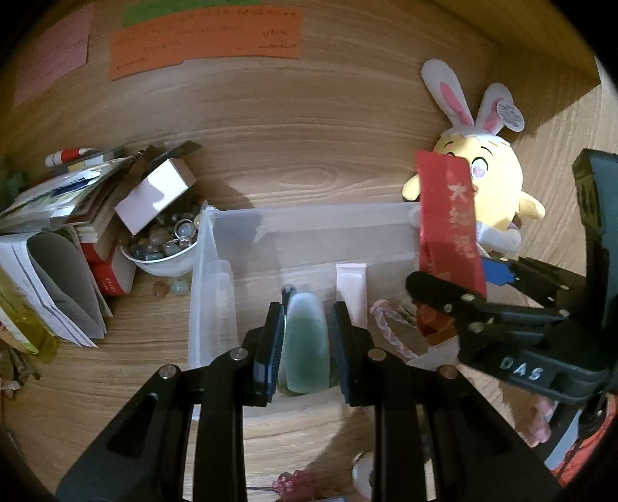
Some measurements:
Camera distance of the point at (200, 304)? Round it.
Around 0.12 meters.
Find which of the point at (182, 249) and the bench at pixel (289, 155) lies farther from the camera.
The bench at pixel (289, 155).
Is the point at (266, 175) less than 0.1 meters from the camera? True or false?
False.
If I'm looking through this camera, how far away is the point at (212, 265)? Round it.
Around 0.19 meters.
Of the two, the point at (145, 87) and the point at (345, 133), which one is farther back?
The point at (345, 133).
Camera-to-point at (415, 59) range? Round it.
Around 0.21 meters.
